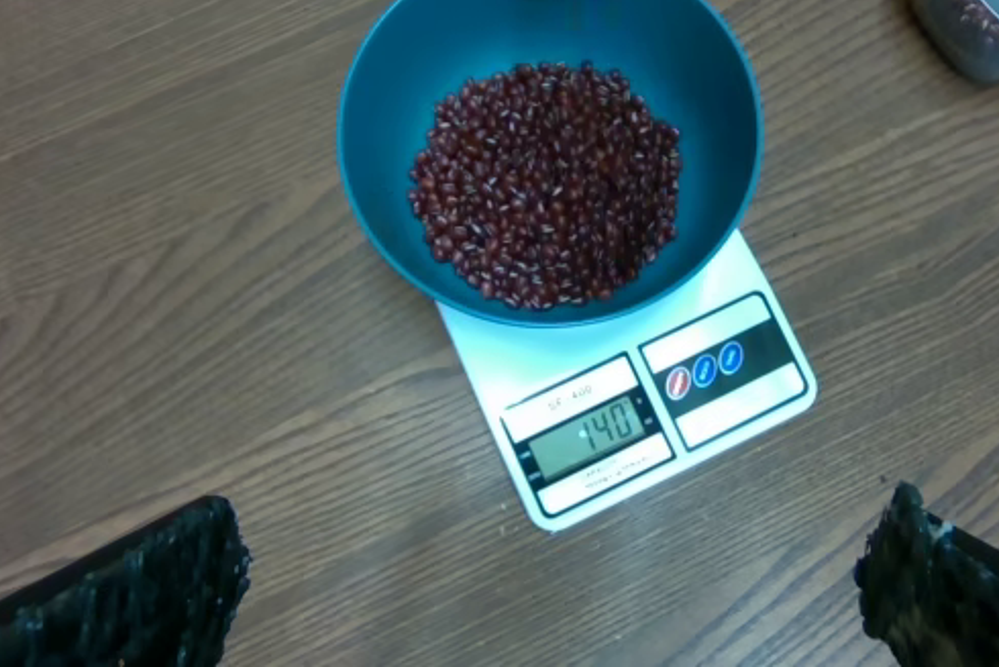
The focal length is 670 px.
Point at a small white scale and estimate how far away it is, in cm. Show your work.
Pixel: (620, 398)
Edge pixels: (488, 422), (773, 294)
Size in the image = √((773 − 488)² + (422 − 294)²) = 312 px
Actual size ≈ 15.3 cm
Depth = focal length × actual size / size in the image = 670 × 15.3 / 312 = 32.9 cm
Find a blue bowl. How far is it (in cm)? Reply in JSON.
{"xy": [498, 13], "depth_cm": 30.6}
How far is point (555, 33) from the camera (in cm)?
32.1
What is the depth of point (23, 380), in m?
0.339
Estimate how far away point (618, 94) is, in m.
0.323
